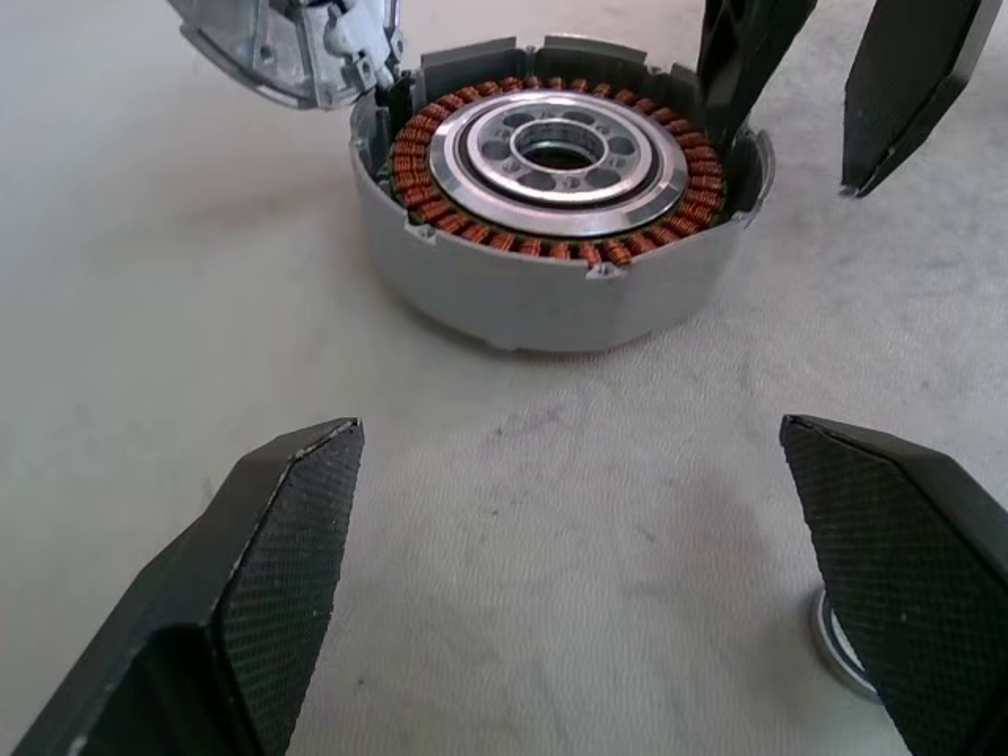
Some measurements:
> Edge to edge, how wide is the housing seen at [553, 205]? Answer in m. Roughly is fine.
0.09 m.
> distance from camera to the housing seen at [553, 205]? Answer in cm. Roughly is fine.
13 cm.
